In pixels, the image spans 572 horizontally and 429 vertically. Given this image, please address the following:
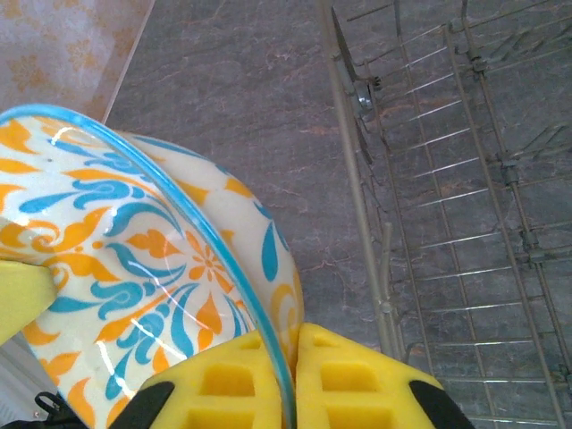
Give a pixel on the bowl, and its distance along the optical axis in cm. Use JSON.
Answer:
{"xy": [135, 259], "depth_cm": 14.4}

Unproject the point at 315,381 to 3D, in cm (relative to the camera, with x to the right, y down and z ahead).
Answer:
(0.5, 3.1, 6.4)

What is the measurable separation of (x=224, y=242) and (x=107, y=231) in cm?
9.3

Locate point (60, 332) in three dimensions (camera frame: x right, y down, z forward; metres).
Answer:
(-0.089, 0.047, 0.134)

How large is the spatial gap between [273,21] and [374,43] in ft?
0.515

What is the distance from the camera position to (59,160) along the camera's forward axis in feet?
0.348

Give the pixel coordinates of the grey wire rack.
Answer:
(447,224)

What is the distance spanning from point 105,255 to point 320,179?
1.007ft

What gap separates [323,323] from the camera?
38.5cm

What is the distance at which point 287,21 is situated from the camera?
48.6 centimetres

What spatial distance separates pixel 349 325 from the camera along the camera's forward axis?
374mm

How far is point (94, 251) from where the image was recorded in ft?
0.452

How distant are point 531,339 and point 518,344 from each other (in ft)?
0.038

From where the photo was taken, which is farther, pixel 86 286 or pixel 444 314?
pixel 444 314

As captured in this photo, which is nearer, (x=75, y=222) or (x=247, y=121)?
(x=75, y=222)

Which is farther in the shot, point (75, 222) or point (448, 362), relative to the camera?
point (448, 362)

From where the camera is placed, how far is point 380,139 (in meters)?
0.403

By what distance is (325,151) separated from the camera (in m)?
0.425

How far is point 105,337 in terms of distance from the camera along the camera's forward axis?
0.139 metres
